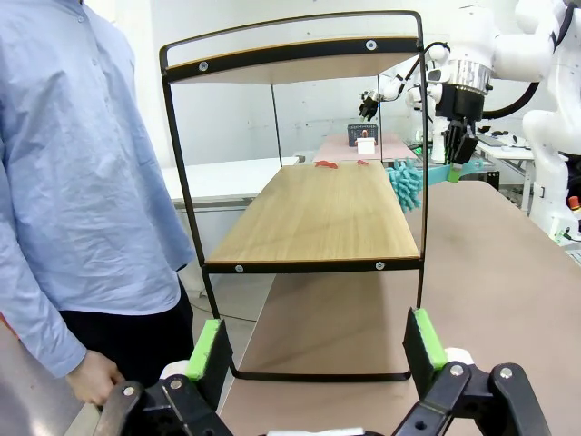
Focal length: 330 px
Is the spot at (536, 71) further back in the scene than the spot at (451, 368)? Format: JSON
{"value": true}
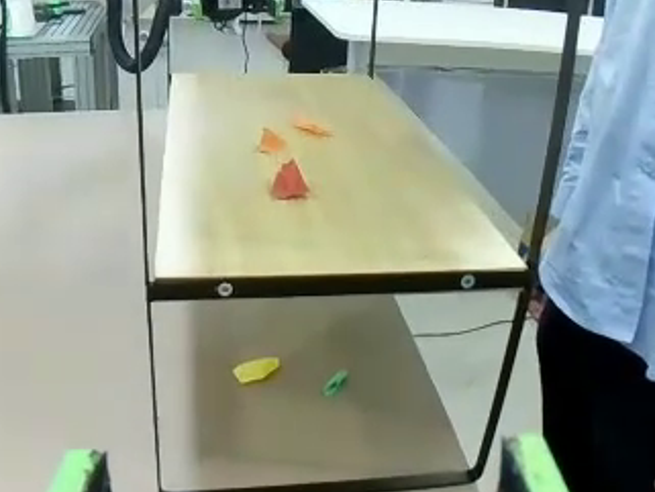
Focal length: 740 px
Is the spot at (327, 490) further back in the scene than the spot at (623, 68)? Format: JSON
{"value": false}
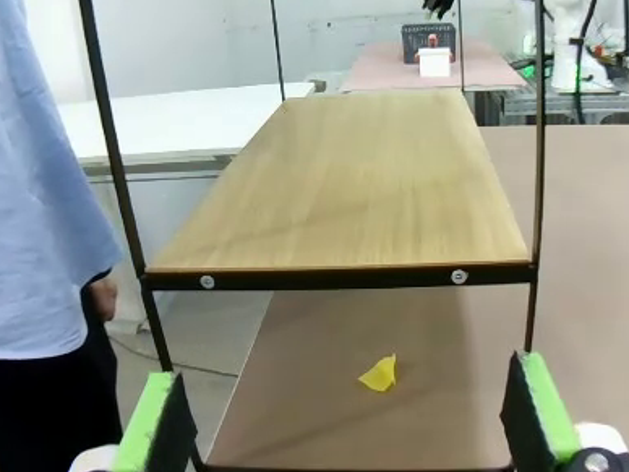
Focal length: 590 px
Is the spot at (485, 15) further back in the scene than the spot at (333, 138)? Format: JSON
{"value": true}
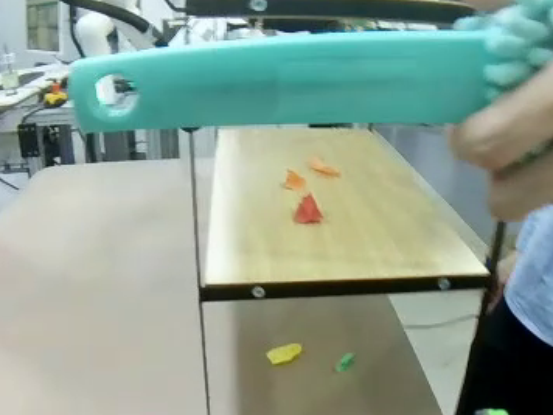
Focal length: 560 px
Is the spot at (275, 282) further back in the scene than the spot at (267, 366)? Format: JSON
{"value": false}
